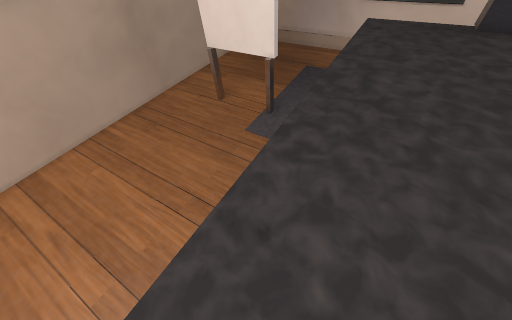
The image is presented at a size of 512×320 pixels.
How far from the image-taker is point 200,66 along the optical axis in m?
2.46

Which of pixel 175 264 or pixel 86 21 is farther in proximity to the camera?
pixel 86 21

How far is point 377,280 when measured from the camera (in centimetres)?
23.8

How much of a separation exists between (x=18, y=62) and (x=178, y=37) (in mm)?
1226

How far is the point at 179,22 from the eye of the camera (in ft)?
6.72

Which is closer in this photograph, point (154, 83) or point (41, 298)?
point (41, 298)

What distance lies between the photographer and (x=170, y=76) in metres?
2.17

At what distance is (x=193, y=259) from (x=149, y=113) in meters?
1.94

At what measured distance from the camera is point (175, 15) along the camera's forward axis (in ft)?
6.53

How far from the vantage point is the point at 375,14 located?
2.23 m

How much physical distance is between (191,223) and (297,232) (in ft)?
3.25

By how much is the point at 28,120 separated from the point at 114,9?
0.97 meters

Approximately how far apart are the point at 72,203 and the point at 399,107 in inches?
66.46

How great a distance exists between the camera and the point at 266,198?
32.0 cm

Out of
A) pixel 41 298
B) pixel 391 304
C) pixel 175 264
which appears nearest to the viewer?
pixel 391 304

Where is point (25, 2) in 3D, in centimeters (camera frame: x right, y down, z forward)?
(-129.8, -88.7, 120.1)

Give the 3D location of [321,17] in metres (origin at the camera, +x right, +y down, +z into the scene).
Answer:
(0.768, -1.672, 2.503)

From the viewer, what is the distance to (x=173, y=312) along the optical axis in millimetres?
230

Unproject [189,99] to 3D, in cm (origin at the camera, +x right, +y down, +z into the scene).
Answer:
(-63.3, -57.6, 203.1)

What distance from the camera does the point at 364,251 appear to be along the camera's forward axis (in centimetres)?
26.0

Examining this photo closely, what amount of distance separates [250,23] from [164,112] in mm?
1047

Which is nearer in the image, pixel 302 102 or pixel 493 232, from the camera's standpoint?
pixel 493 232

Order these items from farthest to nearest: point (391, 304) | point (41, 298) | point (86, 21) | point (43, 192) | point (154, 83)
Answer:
point (154, 83), point (86, 21), point (43, 192), point (41, 298), point (391, 304)
